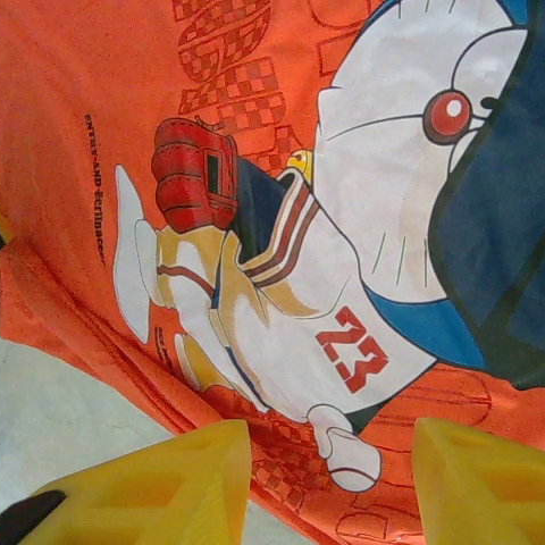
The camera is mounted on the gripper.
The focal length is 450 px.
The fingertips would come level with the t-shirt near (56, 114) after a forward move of 26.0 cm.
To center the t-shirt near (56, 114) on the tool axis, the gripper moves 19.1 cm left and 3.6 cm up.
